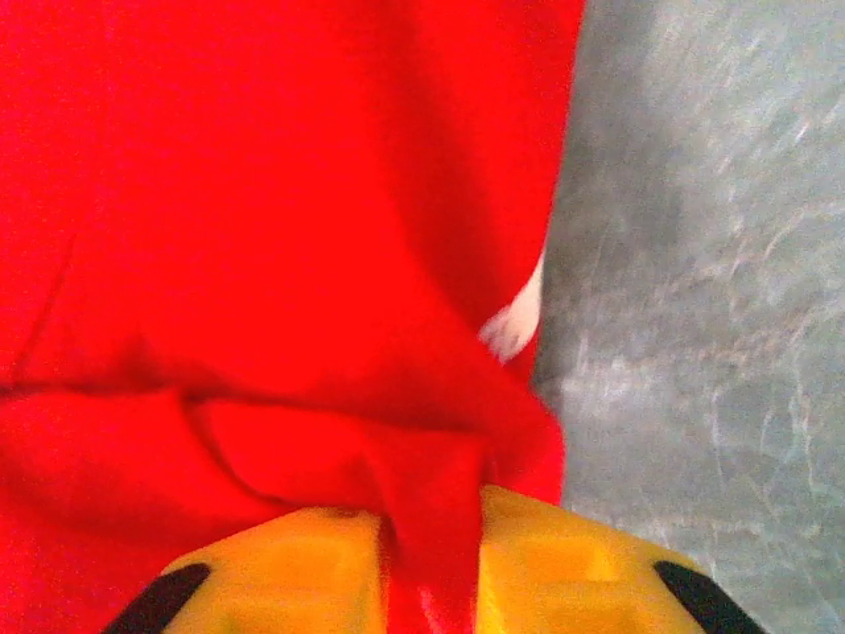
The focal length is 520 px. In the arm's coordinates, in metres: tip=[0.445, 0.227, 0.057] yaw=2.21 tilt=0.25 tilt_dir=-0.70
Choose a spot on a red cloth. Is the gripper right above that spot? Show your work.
Red cloth: at (273, 208)
Where the gripper would land: (430, 506)
Offset right in the picture ≈ -0.033 m
Offset up in the picture ≈ 0.047 m
Picture right, in the arm's axes = (cos(yaw), sin(yaw)) = (cos(2.21), sin(2.21)) = (-0.597, 0.803)
Picture up, in the arm's axes = (-sin(yaw), cos(yaw)) = (-0.803, -0.597)
Move = offset right × picture right + offset up × picture up = -0.033 × (-0.597, 0.803) + 0.047 × (-0.803, -0.597) = (-0.018, -0.055) m
New position = tip + move = (0.445, 0.227) + (-0.018, -0.055) = (0.427, 0.172) m
Distance to move = √((-0.018)² + (-0.055)²) = 0.058 m
Lined up (within 0.02 m)? 0.058 ≥ 0.02, so no
